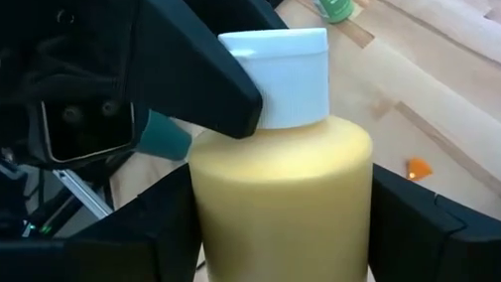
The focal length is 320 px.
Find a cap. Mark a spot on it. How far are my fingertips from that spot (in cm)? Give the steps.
Where the fingertips would meet: at (284, 172), depth ≈ 10.9 cm
Cap: at (279, 79), depth ≈ 7.4 cm
Ahead = object depth − fingertip depth = 7.4 − 10.9 = -3.5 cm
Right of the fingertips ≈ -0.5 cm
Down from the fingertips ≈ -2.7 cm
Straight-line distance = √(ahead² + right² + down²) = √((-3.5)² + (-0.5)² + (-2.7)²) = 4.4 cm
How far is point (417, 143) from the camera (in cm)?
35.7
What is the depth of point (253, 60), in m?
0.073
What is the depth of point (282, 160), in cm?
7.2
